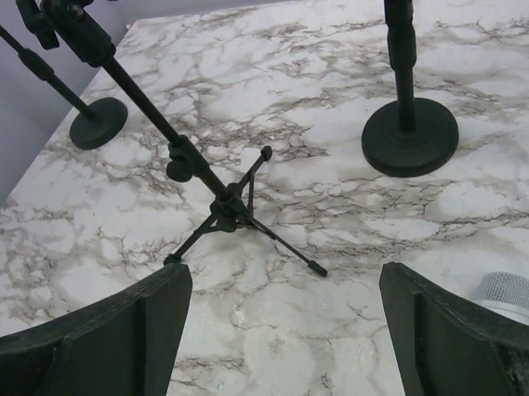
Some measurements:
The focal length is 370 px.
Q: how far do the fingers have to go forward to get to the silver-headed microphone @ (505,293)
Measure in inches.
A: 2.3
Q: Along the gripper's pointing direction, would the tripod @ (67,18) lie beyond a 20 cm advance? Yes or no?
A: no
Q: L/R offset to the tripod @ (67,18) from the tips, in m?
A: left 0.126
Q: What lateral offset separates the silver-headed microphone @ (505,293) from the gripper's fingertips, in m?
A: right 0.166
